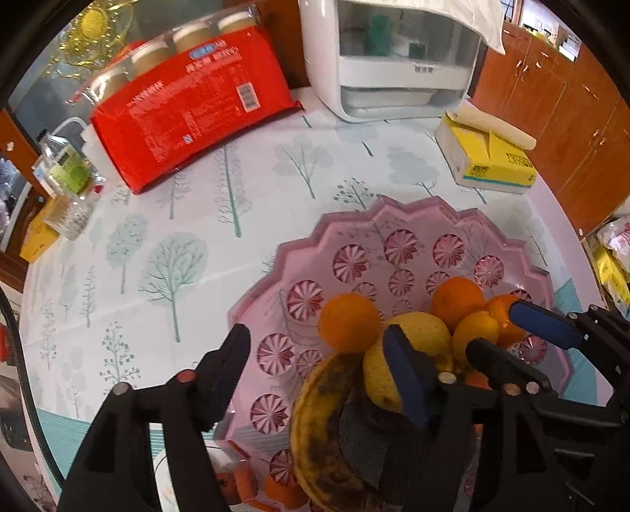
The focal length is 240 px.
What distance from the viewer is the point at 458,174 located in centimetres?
24.9

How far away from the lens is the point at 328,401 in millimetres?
134

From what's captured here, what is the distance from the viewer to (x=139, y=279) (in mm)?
234

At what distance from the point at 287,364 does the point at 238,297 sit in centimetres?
8.9

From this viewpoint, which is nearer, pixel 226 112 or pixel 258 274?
pixel 258 274

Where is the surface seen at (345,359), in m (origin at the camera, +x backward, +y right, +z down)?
(-0.156, 0.022, 0.063)

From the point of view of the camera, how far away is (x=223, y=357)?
86 millimetres

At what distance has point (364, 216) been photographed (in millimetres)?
168

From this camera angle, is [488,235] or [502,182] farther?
[502,182]

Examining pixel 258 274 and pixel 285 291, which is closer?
pixel 285 291

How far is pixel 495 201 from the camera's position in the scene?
24.6 cm

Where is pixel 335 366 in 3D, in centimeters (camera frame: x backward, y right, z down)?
(-15.1, 1.5, 6.6)

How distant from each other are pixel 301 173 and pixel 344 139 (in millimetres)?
89

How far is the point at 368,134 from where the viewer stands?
0.303 m

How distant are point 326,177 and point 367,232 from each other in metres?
0.129

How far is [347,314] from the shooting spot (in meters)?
0.149

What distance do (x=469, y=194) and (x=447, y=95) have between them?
0.193 m

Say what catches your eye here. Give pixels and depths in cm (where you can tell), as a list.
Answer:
- banana (319, 425): 12.2 cm
- yellow pear (417, 335): 13.5 cm
- orange (349, 322): 14.9 cm
- pink glass fruit dish (354, 236)
